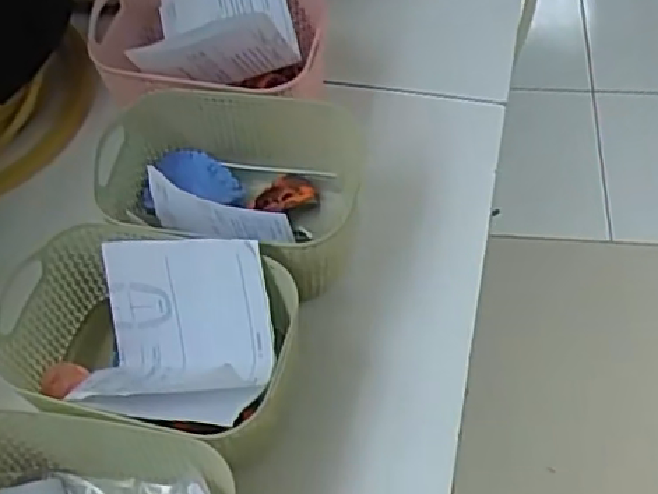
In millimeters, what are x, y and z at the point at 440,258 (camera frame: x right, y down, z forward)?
(79, 9, 572)

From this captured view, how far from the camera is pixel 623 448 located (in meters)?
1.586

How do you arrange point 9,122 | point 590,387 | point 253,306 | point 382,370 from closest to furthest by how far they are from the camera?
point 253,306, point 382,370, point 9,122, point 590,387

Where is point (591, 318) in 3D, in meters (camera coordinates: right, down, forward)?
(0.511, 0.140, 1.577)

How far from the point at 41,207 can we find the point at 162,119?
140 millimetres

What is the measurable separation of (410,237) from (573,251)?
1.039 m

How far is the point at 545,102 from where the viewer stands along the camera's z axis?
5.932 ft

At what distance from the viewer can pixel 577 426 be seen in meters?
1.597

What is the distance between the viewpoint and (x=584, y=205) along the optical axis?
6.682 feet

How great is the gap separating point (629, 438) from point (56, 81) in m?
1.334

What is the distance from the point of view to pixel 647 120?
1.875 m

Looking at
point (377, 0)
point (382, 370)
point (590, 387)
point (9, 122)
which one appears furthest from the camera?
point (590, 387)

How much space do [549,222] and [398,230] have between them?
1.568 meters

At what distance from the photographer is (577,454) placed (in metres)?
1.591

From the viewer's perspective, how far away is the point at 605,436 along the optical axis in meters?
1.586

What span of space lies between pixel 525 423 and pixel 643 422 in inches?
8.96

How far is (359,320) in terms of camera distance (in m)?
0.553

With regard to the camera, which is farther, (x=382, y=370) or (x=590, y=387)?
(x=590, y=387)

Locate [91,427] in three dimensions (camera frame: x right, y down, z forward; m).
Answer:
(-0.129, 0.098, 0.427)

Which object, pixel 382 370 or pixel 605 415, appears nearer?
pixel 382 370

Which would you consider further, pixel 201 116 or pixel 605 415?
pixel 605 415

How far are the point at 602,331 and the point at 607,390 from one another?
4.63 inches

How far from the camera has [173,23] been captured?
61.9 centimetres
